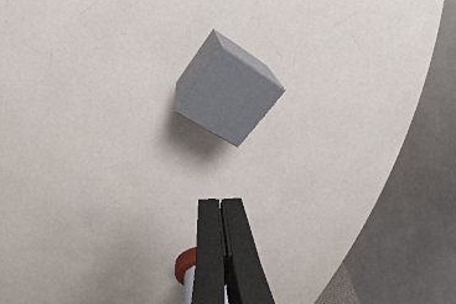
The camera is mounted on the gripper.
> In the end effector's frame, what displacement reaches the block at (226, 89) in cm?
Right: 1.5 centimeters, then up: 0.9 centimeters, then forward: 10.5 centimeters
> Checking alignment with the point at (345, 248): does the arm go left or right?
Right
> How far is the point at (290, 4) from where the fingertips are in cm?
Approximately 18.9 centimeters
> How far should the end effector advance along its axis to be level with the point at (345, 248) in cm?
Approximately 15.8 centimeters
